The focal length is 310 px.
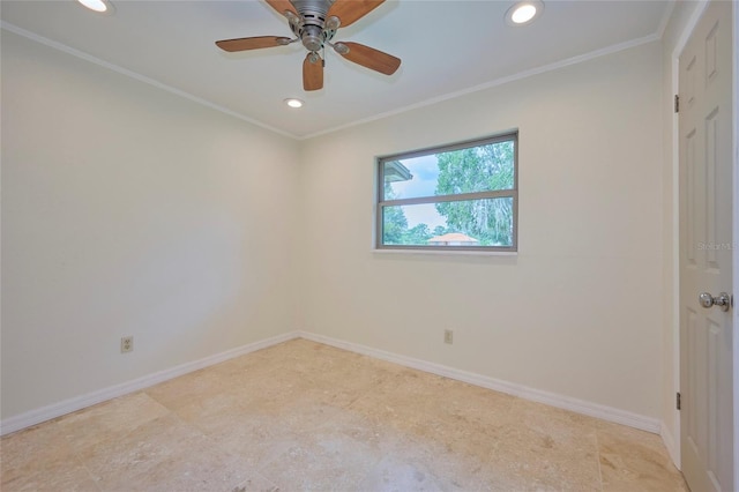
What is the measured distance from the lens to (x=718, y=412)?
3.86ft

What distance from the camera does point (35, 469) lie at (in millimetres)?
1589

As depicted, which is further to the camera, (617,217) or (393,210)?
(393,210)

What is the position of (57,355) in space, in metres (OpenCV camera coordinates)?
(-2.10, 0.73, 2.10)

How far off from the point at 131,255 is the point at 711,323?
347 cm

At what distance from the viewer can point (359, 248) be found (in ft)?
10.8

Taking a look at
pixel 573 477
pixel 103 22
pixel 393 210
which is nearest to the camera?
pixel 573 477

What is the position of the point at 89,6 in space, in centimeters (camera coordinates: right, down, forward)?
(-155, -133, 172)

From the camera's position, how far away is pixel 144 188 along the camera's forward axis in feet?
8.22

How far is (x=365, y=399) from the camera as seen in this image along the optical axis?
91.4 inches

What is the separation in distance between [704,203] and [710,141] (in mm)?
254

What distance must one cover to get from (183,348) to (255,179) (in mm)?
1774

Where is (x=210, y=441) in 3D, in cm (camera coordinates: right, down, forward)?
(-93, 114, 181)

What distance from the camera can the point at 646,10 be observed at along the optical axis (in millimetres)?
1708

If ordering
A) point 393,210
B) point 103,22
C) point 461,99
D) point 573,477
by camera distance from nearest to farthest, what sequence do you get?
point 573,477 < point 103,22 < point 461,99 < point 393,210

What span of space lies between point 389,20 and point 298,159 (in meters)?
2.24

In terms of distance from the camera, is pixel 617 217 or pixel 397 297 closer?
pixel 617 217

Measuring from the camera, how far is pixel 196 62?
2.26 meters

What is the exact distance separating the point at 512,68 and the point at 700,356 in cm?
206

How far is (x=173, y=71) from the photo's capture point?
238 centimetres

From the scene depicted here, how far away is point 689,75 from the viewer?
1475mm

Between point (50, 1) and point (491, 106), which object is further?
point (491, 106)

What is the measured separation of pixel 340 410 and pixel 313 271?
1.78 m
